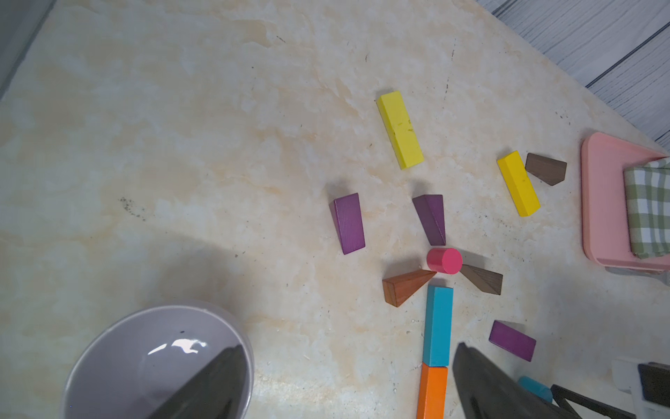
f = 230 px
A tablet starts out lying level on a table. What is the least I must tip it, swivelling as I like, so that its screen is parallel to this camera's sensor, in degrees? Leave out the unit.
17
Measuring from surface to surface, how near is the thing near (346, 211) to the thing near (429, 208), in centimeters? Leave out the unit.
7.7
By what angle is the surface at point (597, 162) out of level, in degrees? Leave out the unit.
6
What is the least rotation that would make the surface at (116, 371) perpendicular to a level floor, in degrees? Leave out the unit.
24
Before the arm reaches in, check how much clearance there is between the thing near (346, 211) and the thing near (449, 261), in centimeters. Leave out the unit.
8.9
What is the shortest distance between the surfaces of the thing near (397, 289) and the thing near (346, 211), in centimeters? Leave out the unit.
4.5
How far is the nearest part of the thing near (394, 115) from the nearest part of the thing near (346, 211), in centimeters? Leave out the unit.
7.5
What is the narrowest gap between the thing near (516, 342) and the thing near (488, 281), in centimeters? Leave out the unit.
4.7
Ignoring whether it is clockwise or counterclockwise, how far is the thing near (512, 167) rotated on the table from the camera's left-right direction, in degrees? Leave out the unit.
64
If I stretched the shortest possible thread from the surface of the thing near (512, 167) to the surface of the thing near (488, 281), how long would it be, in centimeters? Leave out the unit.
10.8
